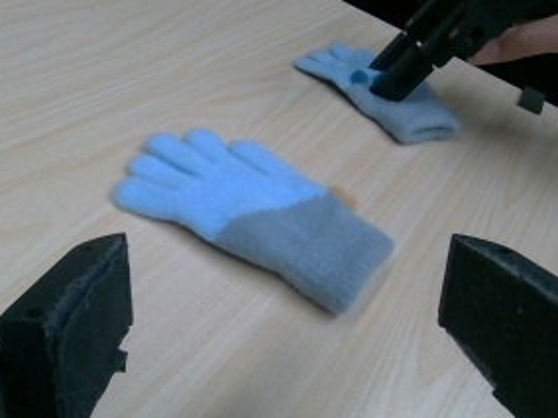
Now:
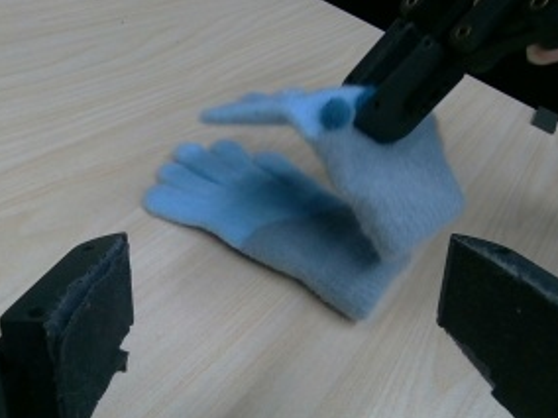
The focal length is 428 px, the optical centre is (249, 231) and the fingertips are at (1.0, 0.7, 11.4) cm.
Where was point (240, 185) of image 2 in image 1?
[216, 175]
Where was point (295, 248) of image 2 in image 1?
[272, 240]
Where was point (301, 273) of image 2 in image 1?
[278, 266]
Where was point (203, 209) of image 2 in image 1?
[175, 201]
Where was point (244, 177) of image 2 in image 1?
[220, 167]
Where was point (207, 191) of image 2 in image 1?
[180, 182]
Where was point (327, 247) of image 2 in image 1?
[306, 239]
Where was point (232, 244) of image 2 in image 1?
[206, 238]
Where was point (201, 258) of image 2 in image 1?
[173, 253]
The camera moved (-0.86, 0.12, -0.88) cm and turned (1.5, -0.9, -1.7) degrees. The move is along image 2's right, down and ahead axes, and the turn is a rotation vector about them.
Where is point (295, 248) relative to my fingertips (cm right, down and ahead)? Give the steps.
Same point in image 1: (272, 240)
Lens distortion: small
Corrected for the turn = (272, 240) rotated by (-1.5, 0.9, 1.7) degrees = (278, 252)
Disparity in x = 278 − 295 = -17 px
Pixels from centre = 278 − 249 = 29 px
Depth = (focal length × move right − pixels from centre × move ahead) / disparity = (428 × (-0.86) − 29 × (-0.88)) / (-17) = (-368.08 − (-25.52)) / (-17) = -342.56 / (-17) = 20.2 cm
Right of the camera = (x − centre x) × depth / focal length = (295 − 249) × 20.2 / 428 = 2.2 cm
Down from the camera = (y − centre y) × depth / focal length = (248 − 231) × 20.2 / 428 = 0.8 cm
Offset = (right, down, depth) − fingertips = (2.2, 0.8, 20.2) − (1.0, 0.7, 11.4) = (1.2, 0.1, 8.8) cm
Would closing now pinch that exact spot? no
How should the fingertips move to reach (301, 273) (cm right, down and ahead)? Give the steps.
Same point in image 1: (278, 266)
Lens distortion: small
Corrected for the turn = (278, 266) rotated by (-1.5, 0.9, 1.7) degrees = (284, 278)
Disparity in x = 284 − 301 = -17 px
Pixels from centre = 284 − 249 = 35 px
Depth = (focal length × move right − pixels from centre × move ahead) / disparity = (428 × (-0.86) − 35 × (-0.88)) / (-17) = (-368.08 − (-30.8)) / (-17) = -337.28 / (-17) = 19.8 cm
Right of the camera = (x − centre x) × depth / focal length = (301 − 249) × 19.8 / 428 = 2.4 cm
Down from the camera = (y − centre y) × depth / focal length = (273 − 231) × 19.8 / 428 = 1.9 cm
Offset = (right, down, depth) − fingertips = (2.4, 1.9, 19.8) − (1.0, 0.7, 11.4) = (1.4, 1.2, 8.4) cm
Would closing now pinch that exact spot? no
